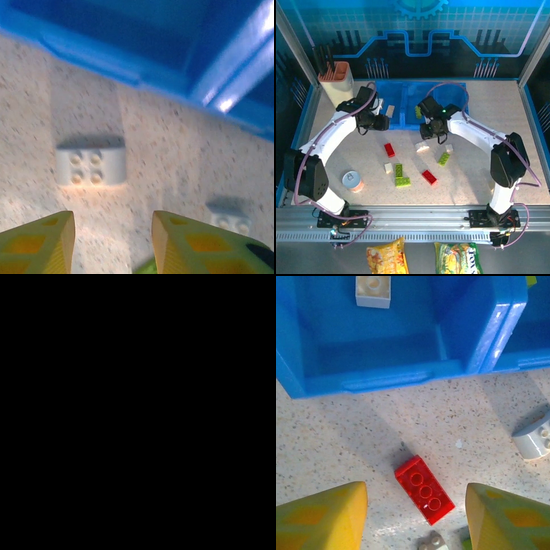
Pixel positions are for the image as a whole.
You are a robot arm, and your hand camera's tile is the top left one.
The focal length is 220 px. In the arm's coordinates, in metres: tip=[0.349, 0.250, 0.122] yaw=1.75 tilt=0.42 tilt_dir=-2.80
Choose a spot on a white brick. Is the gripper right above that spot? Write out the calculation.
White brick: at (91, 165)
Spot straight below the gripper: (120, 174)
Error right in the image ≈ -0.023 m
Error up in the image ≈ 0.009 m
Image right, in the arm's axes = (cos(yaw), sin(yaw)) = (cos(1.75), sin(1.75)) = (-0.178, 0.984)
Image up, in the arm's axes = (-sin(yaw), cos(yaw)) = (-0.984, -0.178)
Move = error right · image right + error up · image up = -0.023 · (-0.178, 0.984) + 0.009 · (-0.984, -0.178) = (-0.005, -0.024) m
Goal = tip + move = (0.349, 0.250) + (-0.005, -0.024) = (0.344, 0.226) m
Distance to move = √((-0.005)² + (-0.024)²) = 0.025 m
Lined up (within 0.02 m)? 0.025 ≥ 0.02, so no
